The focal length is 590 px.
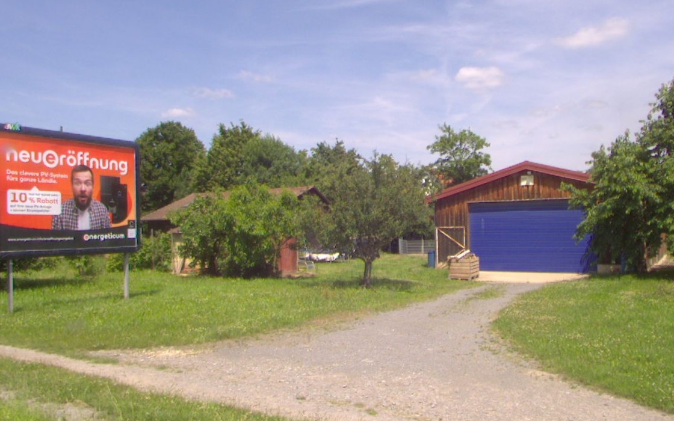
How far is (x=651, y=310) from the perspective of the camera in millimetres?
12177

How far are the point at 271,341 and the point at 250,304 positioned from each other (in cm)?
336

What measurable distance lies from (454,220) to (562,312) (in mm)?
16242

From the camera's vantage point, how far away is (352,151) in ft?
217

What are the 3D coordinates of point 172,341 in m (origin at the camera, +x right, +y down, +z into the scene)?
(-2.94, 2.27, 10.72)

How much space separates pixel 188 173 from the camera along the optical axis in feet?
194

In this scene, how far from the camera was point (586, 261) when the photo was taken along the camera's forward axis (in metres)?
25.7

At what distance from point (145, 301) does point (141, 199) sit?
2.89 metres

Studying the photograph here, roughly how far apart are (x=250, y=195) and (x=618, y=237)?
533 inches

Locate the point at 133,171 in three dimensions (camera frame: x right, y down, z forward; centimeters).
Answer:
(-539, -100, 1616)

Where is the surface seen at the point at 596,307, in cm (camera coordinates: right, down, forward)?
(609, 218, 1346)

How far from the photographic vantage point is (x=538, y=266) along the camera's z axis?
26.8 meters

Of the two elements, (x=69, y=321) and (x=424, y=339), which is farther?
(x=69, y=321)

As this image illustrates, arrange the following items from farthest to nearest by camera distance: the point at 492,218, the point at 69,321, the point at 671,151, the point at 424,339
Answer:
the point at 492,218 > the point at 671,151 > the point at 69,321 > the point at 424,339

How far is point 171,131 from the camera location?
6230cm

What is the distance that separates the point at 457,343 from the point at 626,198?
13.1 m

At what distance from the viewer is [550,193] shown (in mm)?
26381

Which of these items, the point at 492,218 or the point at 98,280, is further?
the point at 492,218

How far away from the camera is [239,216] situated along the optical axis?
69.0 feet

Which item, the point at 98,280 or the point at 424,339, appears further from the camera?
the point at 98,280

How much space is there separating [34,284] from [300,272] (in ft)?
32.7

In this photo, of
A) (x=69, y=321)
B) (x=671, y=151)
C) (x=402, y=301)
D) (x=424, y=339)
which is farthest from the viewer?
(x=671, y=151)

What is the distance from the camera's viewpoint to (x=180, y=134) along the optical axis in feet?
202
